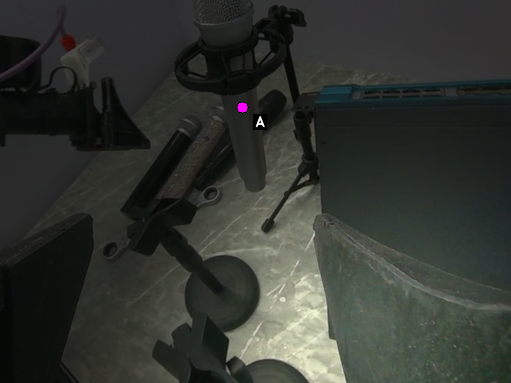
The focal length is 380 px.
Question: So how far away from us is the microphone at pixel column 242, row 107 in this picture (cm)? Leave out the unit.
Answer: 34.7

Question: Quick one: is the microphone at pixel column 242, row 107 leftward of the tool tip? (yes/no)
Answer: no

